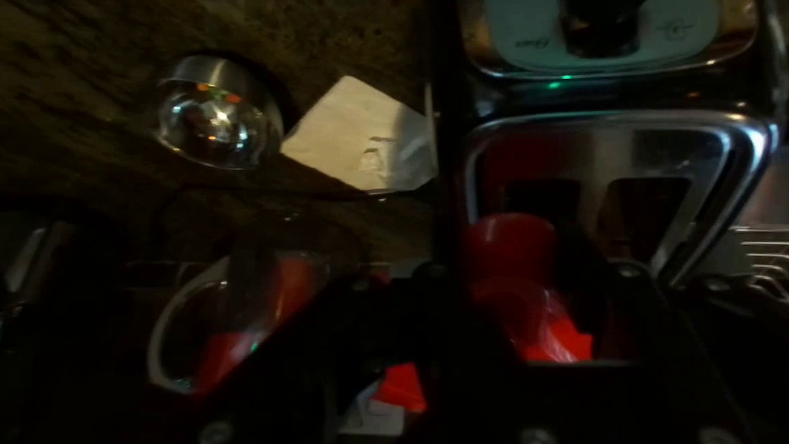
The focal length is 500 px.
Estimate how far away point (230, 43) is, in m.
0.425
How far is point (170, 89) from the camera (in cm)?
41.6
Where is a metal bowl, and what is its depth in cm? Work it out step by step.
Pixel: (212, 107)
Edge pixels: (154, 88), (281, 136)
Apparent size = √((281 − 154)² + (136 − 88)²) = 136 px
Actual size ≈ 10.9 cm
Depth = focal length × actual size / apparent size = 500 × 10.9 / 136 = 40.1 cm
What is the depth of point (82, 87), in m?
0.493
